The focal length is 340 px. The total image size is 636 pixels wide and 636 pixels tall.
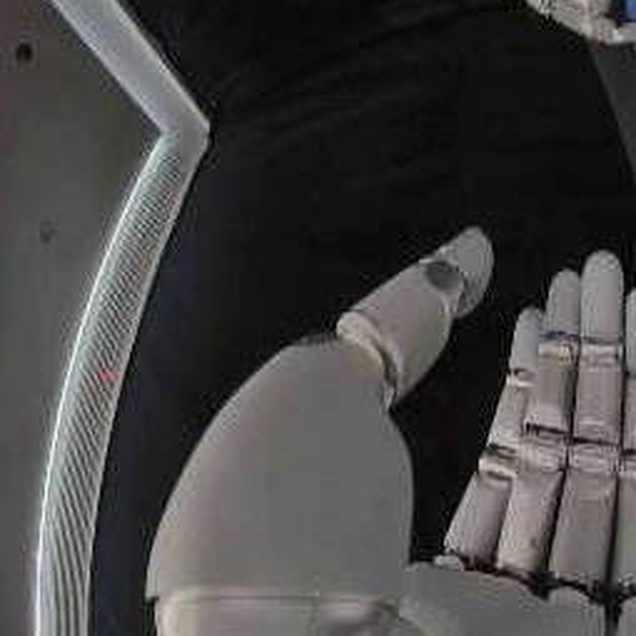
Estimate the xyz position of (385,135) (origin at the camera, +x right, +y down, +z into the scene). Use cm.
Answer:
(18.7, -45.7, 100.5)

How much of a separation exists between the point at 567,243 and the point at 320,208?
70.0 centimetres

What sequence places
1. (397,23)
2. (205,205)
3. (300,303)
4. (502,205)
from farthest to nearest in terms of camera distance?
(205,205) > (397,23) > (300,303) > (502,205)

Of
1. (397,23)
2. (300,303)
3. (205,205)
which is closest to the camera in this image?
(300,303)

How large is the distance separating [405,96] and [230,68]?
97.1cm

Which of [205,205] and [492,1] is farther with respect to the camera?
[205,205]

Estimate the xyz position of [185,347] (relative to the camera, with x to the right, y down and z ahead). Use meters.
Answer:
(-0.476, 0.074, 1.208)

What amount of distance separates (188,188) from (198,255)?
19.98 inches

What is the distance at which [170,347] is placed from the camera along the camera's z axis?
127.2 cm

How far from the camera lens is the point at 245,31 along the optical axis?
4.558 ft

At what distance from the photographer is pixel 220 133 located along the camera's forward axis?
177.2cm

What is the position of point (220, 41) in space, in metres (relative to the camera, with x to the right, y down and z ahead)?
(-0.512, -1.019, 1.443)

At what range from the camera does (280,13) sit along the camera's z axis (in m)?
1.296

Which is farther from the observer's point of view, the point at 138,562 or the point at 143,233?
the point at 143,233

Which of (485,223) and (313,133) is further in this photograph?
(313,133)

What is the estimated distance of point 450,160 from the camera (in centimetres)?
82.5

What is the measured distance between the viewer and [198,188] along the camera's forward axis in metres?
1.653

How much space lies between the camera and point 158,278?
1.562 metres

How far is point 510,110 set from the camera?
775mm

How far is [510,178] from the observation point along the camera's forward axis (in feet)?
2.301

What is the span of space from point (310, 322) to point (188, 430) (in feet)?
1.671

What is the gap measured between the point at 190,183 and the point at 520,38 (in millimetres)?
1555

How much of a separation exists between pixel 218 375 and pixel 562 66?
1270mm
